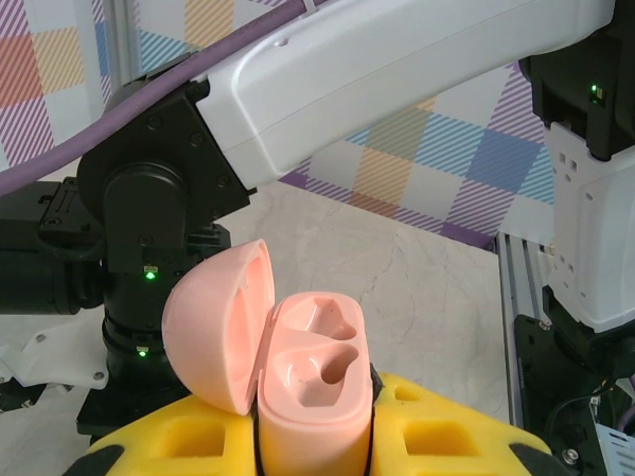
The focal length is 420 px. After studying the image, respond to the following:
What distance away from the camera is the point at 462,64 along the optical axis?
0.183 m

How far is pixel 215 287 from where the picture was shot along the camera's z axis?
0.070m

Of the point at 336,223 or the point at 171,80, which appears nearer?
the point at 171,80

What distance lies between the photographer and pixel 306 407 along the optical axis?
6.7 centimetres

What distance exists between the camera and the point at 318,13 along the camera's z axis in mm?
170

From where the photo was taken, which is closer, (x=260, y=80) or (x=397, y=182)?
(x=260, y=80)

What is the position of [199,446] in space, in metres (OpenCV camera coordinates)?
(-0.020, 0.035, 0.068)

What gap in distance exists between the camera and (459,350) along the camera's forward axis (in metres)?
0.485

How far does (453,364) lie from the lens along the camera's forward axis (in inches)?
18.36

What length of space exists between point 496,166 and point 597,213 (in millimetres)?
427

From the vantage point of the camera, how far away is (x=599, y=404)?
470 mm

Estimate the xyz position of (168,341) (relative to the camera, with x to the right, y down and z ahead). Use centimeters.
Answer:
(-2.5, 1.7, 6.9)

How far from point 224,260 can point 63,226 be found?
0.156 meters

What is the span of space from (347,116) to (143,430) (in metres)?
0.154

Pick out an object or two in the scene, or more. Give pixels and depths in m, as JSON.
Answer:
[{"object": "charging case", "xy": [310, 394], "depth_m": 0.075}]

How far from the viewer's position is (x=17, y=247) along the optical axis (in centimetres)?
20.0

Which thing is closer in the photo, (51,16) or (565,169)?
(565,169)

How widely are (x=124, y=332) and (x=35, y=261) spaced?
63mm
